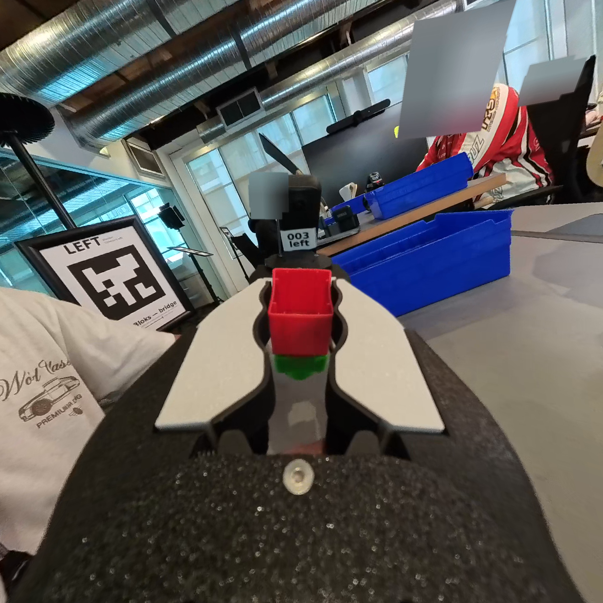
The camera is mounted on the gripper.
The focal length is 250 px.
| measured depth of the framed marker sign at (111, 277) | 0.61 m |
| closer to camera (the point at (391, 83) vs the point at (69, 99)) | the point at (69, 99) |
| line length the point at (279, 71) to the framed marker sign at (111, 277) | 4.77 m |
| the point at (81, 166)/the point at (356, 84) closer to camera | the point at (81, 166) |
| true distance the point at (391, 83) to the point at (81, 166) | 4.66 m |
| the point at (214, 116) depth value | 4.05 m |
